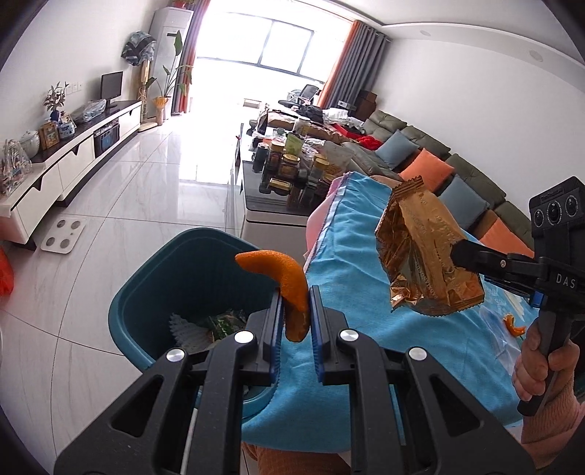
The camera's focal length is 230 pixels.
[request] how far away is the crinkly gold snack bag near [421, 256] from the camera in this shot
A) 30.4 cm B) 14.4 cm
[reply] B
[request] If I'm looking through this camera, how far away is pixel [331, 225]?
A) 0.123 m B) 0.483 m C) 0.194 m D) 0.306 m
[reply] D
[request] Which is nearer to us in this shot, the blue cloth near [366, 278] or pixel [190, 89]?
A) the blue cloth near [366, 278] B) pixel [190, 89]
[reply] A
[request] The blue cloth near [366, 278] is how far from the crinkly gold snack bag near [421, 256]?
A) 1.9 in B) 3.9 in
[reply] B
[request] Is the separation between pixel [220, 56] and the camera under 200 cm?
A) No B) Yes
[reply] A
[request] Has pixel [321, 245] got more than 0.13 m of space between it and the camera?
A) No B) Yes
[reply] B
